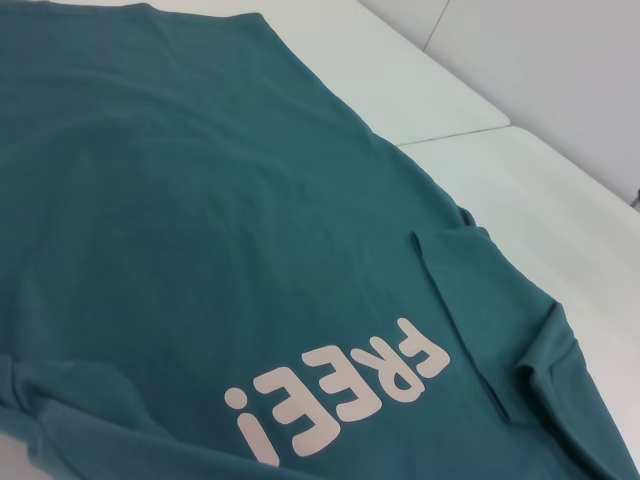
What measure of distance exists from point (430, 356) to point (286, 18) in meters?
0.568

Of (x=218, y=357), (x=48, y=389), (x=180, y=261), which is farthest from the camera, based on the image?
(x=180, y=261)

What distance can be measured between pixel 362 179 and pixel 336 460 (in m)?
0.298

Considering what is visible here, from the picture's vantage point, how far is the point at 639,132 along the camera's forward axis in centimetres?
77.4

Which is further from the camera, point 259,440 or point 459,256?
point 459,256

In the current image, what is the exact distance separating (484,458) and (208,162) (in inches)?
11.85

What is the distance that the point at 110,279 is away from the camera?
37.1cm

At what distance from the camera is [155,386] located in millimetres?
327

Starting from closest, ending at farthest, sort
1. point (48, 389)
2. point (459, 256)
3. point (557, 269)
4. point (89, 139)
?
point (48, 389), point (89, 139), point (459, 256), point (557, 269)

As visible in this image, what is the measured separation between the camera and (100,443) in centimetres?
28.5

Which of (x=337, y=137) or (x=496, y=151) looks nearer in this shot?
(x=337, y=137)

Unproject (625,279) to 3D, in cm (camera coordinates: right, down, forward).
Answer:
(31.8, 3.6, 62.7)

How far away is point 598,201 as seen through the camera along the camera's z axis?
757mm

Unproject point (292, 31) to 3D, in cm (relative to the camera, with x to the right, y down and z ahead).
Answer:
(-2.7, -27.8, 80.1)

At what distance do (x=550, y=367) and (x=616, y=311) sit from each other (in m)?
0.168

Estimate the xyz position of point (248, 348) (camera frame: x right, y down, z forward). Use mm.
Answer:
(-39, 63, 370)

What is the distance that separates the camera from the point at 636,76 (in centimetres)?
76.2

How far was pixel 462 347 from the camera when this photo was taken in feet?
1.459

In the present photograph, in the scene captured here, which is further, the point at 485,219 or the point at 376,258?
the point at 485,219

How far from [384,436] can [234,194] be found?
0.221 metres

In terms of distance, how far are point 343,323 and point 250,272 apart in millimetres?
73

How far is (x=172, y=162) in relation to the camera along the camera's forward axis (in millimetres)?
481

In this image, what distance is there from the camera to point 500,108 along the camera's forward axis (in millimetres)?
892
